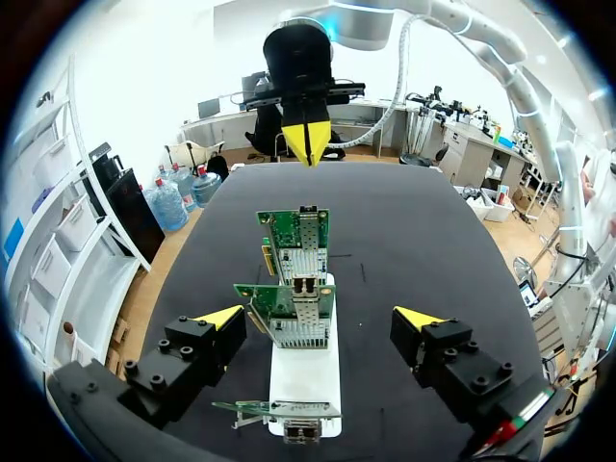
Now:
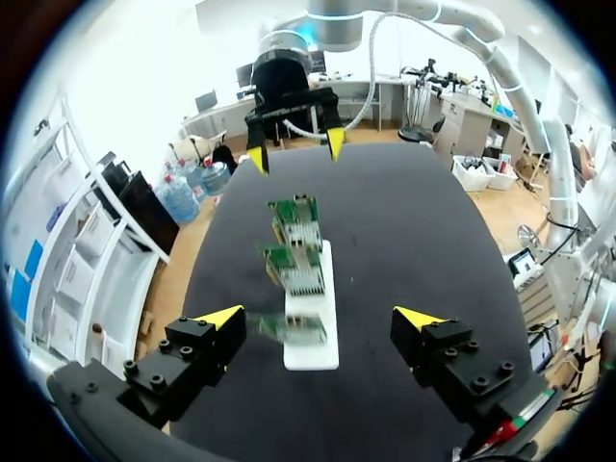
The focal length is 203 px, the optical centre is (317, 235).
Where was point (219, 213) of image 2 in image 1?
[201, 223]
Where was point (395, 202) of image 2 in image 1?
[409, 228]
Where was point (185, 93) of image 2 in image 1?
[189, 98]
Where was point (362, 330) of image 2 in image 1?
[373, 388]
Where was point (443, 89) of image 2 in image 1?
[446, 118]
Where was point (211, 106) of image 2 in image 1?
[213, 113]
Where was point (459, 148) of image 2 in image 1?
[459, 178]
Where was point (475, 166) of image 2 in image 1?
[474, 197]
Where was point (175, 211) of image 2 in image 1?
[162, 217]
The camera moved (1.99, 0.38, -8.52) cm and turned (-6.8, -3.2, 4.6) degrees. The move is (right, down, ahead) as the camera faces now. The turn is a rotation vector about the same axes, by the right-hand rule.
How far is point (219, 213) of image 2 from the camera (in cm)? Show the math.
In image 1: (201, 223)
Lens distortion: too large to triangulate
Depth by eye ≈ 48.9 cm
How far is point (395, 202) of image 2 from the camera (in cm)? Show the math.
In image 1: (409, 228)
Lens distortion: too large to triangulate
Depth by eye ≈ 44.3 cm
